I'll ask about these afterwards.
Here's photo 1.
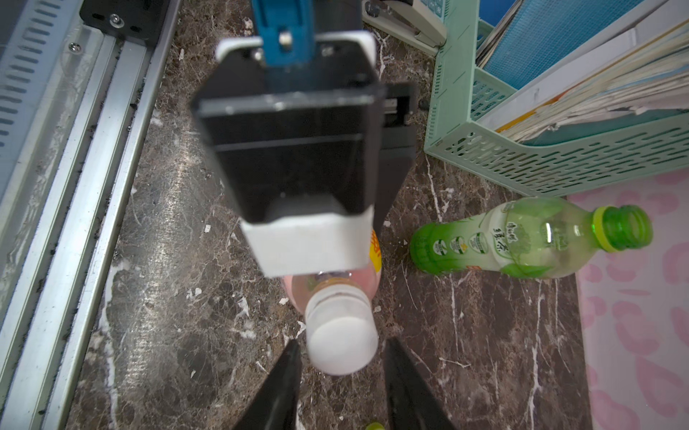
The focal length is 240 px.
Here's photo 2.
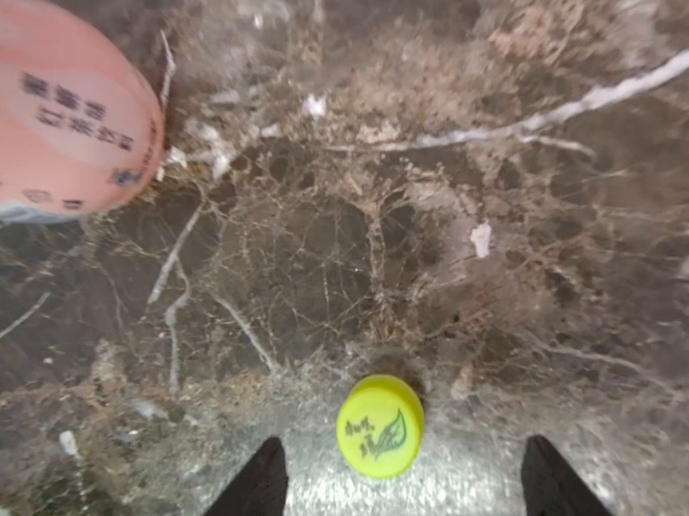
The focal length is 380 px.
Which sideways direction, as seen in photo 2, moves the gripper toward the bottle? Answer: Left
